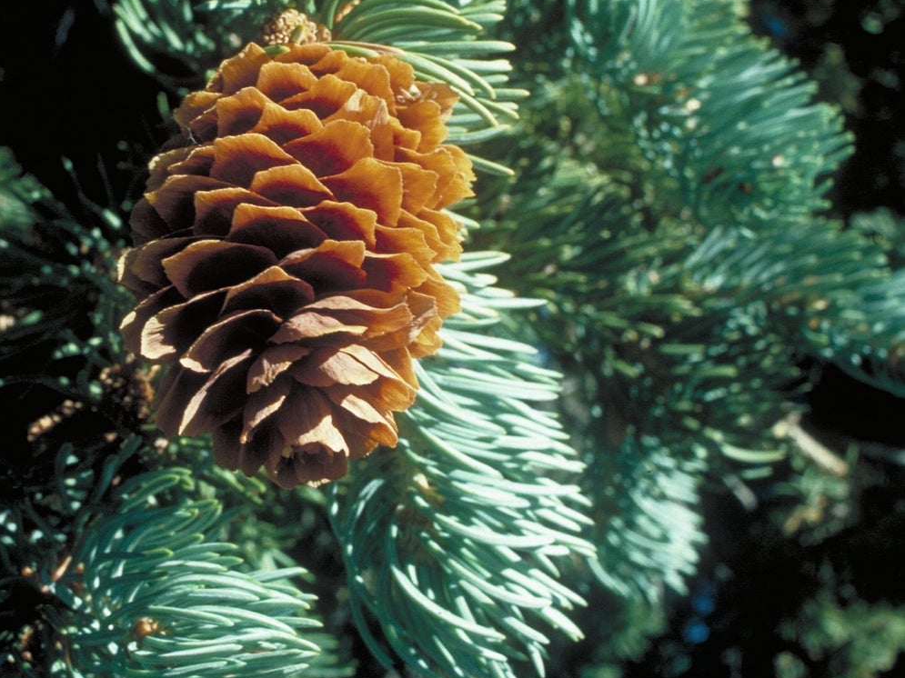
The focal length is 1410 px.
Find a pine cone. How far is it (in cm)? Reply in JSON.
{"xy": [296, 259], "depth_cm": 19.1}
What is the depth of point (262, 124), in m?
0.196
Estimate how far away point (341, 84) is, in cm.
19.7
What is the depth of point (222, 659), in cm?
20.6
